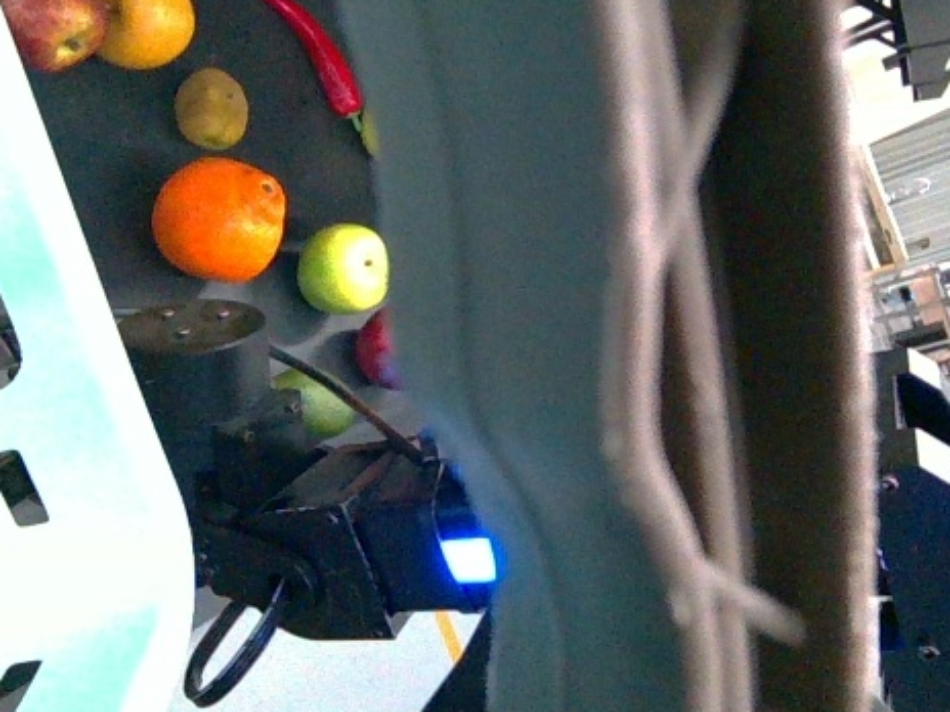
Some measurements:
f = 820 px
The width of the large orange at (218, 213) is 8.8 cm.
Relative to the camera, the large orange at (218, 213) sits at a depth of 57.6 cm.
